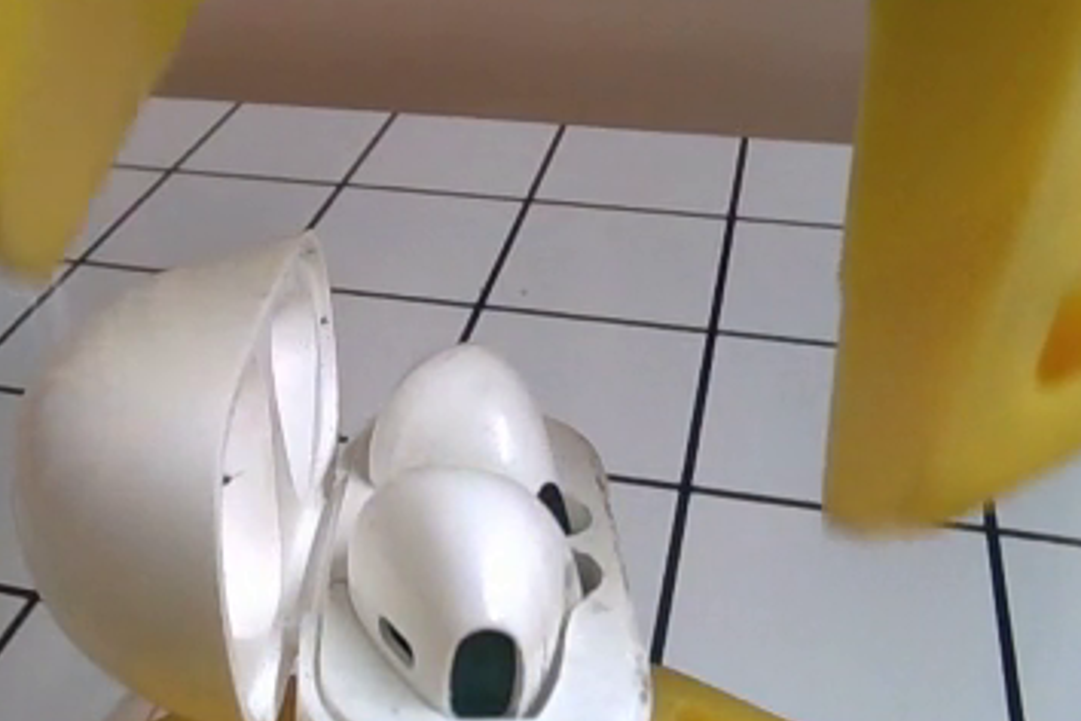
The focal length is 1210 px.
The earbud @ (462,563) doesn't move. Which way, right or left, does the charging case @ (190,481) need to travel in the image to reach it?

Right

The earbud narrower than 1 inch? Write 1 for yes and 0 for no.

1

